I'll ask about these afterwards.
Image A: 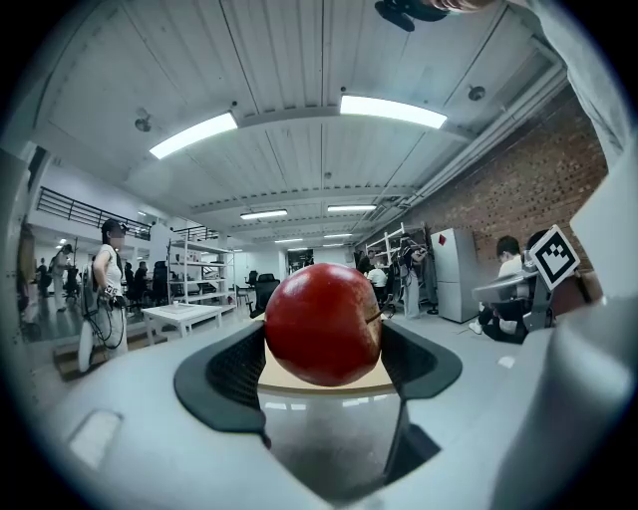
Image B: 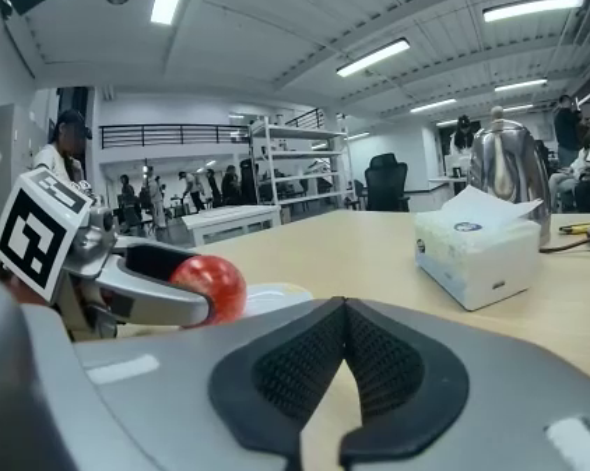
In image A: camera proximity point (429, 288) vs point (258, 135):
Point (258, 135)
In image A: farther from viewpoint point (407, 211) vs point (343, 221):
Point (343, 221)
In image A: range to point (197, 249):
3.16 meters
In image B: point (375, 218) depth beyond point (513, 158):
0.44 meters
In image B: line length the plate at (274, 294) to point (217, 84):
3.79 meters
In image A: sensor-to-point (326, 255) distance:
5.47 meters
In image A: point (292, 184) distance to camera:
2.87 meters
